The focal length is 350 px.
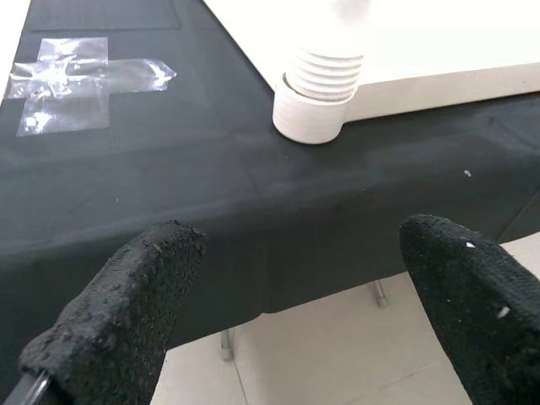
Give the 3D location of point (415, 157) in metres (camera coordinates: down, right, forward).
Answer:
(-0.037, 0.116, 0.278)

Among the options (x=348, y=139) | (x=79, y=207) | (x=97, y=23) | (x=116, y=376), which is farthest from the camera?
(x=97, y=23)

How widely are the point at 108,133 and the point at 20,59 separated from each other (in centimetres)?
14.5

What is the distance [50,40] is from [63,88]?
95 mm

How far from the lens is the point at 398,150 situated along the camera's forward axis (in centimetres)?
28.0

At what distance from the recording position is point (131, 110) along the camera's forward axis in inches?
10.83

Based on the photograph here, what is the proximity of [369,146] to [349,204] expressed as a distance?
0.204ft

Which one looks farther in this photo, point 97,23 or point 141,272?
point 97,23

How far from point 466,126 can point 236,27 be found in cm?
25.6

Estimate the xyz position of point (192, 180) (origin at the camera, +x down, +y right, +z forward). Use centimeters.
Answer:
(-1.5, -5.3, 23.2)

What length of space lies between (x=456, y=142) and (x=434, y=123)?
2.7 cm

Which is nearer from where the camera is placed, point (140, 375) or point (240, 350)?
point (140, 375)

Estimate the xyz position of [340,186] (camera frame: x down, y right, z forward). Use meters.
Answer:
(-0.012, 0.048, 0.245)

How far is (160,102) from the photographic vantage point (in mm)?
286

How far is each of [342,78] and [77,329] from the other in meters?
0.224

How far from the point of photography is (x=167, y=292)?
0.257 ft

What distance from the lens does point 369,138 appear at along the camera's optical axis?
11.19 inches

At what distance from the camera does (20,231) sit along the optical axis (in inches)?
7.77

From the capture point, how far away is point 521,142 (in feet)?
1.032

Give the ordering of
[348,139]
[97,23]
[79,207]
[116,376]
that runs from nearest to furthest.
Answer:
[116,376] → [79,207] → [348,139] → [97,23]

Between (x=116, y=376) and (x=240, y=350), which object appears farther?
(x=240, y=350)

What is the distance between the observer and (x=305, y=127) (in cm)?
26.0

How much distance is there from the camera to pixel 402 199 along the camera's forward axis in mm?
260
